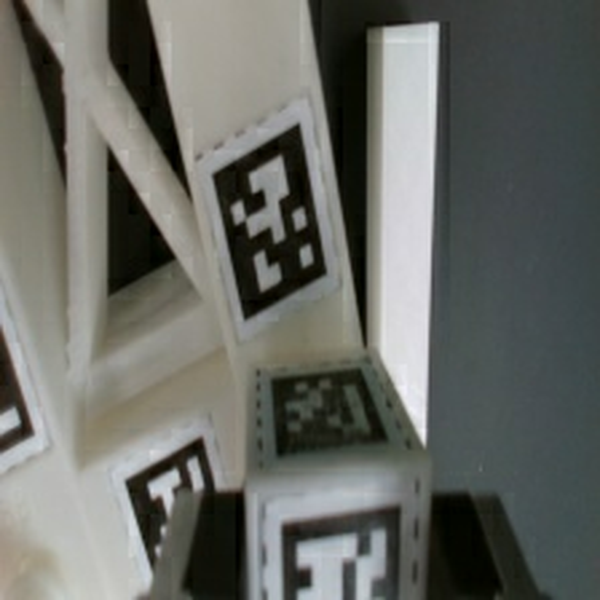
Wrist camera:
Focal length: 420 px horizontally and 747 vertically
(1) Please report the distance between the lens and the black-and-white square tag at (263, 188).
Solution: 9.3 centimeters
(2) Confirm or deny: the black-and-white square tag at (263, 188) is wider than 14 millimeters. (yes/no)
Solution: Yes
